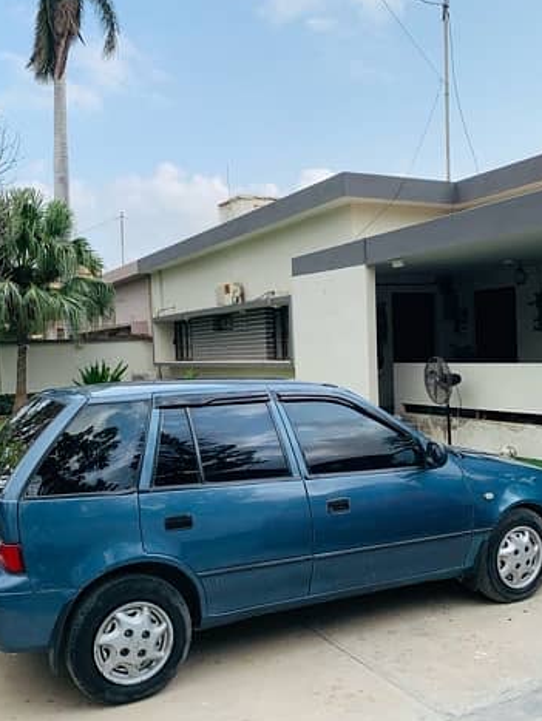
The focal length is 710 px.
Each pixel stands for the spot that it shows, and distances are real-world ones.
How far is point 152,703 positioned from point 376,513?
1.62 metres

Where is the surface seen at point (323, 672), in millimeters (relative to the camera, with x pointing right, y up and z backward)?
(284, -1690, -3845)

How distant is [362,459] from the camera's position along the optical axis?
4390mm

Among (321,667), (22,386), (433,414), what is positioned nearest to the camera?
(321,667)

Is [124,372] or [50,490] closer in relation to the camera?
[50,490]

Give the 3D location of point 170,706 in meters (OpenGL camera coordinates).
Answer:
(-0.50, -1.73, -3.53)

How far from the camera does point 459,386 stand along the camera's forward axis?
35.9 feet

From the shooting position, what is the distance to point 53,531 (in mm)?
3433

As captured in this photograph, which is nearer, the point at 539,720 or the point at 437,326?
the point at 539,720

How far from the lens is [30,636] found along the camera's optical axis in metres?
3.37

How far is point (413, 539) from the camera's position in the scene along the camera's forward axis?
4.35 meters

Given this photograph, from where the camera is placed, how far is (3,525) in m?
3.40

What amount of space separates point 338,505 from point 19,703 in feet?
6.57

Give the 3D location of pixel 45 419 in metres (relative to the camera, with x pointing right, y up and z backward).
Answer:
(-1.24, -0.32, -3.88)

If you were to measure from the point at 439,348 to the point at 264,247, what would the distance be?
4422mm

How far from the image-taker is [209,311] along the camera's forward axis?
18.2m

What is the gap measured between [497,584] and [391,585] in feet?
2.67

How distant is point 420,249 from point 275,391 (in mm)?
6345

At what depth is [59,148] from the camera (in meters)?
22.8

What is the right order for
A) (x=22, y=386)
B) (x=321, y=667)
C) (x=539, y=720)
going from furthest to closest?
(x=22, y=386) > (x=321, y=667) > (x=539, y=720)

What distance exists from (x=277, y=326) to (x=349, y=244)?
15.9 feet

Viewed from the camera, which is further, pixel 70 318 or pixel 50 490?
pixel 70 318

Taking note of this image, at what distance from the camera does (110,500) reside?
3600mm
